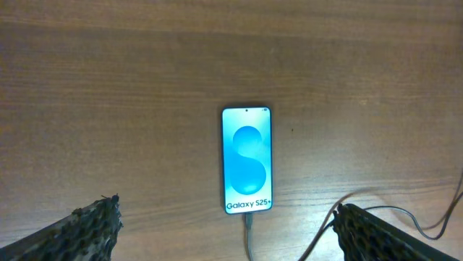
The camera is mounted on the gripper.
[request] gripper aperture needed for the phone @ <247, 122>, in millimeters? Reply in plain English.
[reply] The real-world width of the phone @ <247, 122> is close to 74mm.
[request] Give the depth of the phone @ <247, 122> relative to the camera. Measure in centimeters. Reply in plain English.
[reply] From the lens, the phone @ <247, 122> is about 34.2cm away.
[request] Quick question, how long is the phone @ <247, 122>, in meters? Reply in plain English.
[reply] The longest visible dimension of the phone @ <247, 122> is 0.156m.
